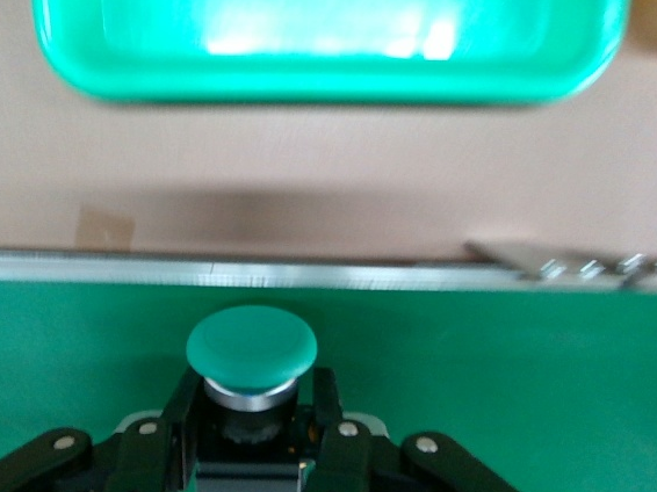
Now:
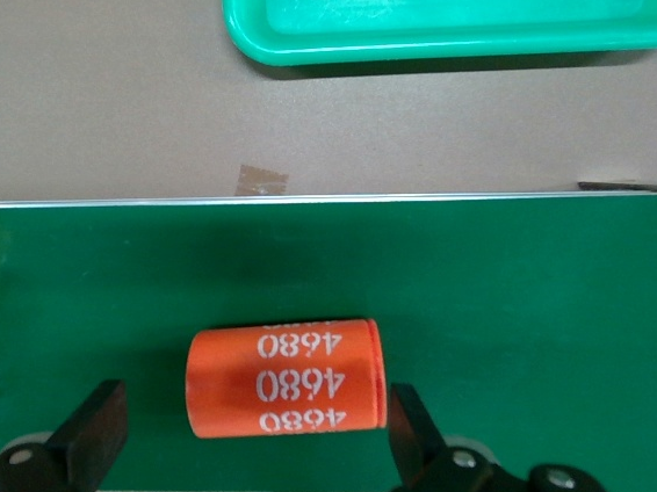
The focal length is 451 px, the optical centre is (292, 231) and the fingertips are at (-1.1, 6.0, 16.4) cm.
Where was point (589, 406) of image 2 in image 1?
out of view
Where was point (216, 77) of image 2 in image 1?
[45, 103]
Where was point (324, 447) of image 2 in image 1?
out of view
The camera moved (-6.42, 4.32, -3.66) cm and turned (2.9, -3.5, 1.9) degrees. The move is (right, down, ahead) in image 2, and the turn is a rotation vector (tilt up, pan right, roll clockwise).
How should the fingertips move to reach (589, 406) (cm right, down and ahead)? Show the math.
In image 1: out of view, so can't triangulate
Depth ≈ 21.4 cm
Right of the camera ≈ 14.3 cm
Down from the camera ≈ 8.4 cm
Offset = (right, down, depth) − fingertips = (14.3, 8.4, 21.4) − (-1.1, 6.0, 16.4) = (15.4, 2.4, 5.0) cm
If I closed now, would that point be between the fingertips? no
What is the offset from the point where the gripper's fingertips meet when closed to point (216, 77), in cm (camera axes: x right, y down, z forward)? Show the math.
In image 1: (45, 103)
Lens distortion: small
Without the rotation = (45, 103) rotated by (-2.9, 3.5, -1.9) degrees = (79, 138)
Shift in x = 79 − 216 = -137 px
Pixels from centre = 79 − 292 = -213 px
Depth = (focal length × move right − pixels from centre × move ahead) ÷ shift = (451 × (-6.42) − (-213) × (-3.66)) ÷ (-137) = (-2895.42 − 779.58) ÷ (-137) = -3675 ÷ (-137) = 26.8 cm
Right of the camera = (x − centre x) × depth ÷ focal length = (216 − 292) × 26.8 ÷ 451 = -4.5 cm
Down from the camera = (y − centre y) × depth ÷ focal length = (77 − 231) × 26.8 ÷ 451 = -9.2 cm
Offset = (right, down, depth) − fingertips = (-4.5, -9.2, 26.8) − (-1.1, 6.0, 16.4) = (-3.4, -15.2, 10.4) cm
If I closed now, would that point be between the fingertips? no
